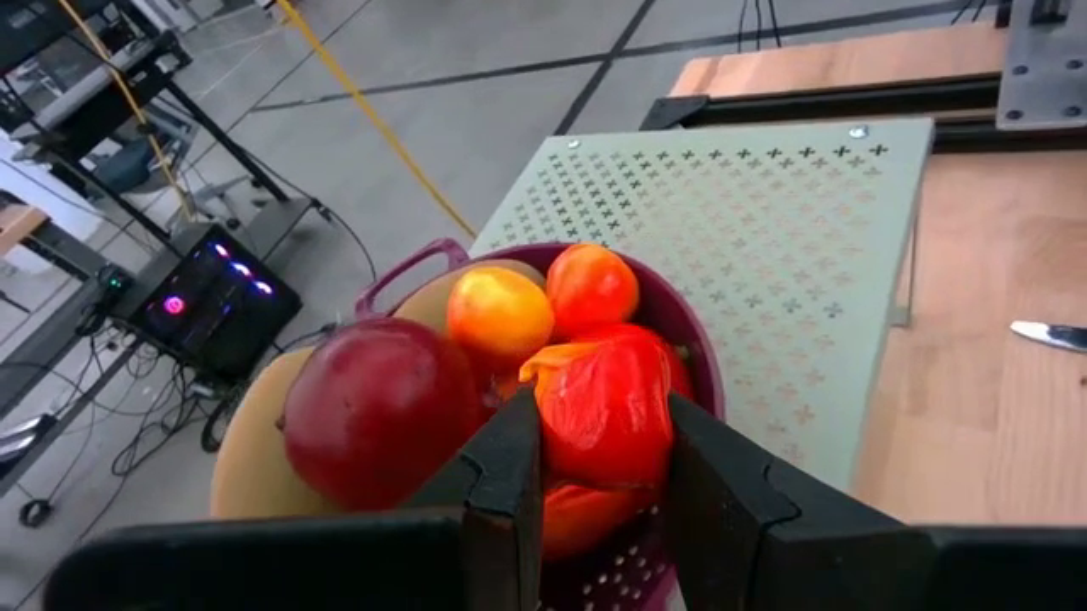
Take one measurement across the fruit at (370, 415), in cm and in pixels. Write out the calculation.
True size: about 4.4 cm
Edge pixels: (303, 477), (449, 343)
Size in the image = sqrt((449 - 303)^2 + (477 - 343)^2) = 198 px
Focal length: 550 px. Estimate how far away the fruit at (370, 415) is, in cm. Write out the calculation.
Depth = focal length * true size / size in the image = 550 * 4.4 / 198 = 12.2 cm
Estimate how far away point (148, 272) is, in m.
2.036
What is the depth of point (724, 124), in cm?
55.5
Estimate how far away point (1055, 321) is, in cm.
31.8
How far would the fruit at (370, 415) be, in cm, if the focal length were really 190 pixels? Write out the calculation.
Depth = focal length * true size / size in the image = 190 * 4.4 / 198 = 4.2 cm
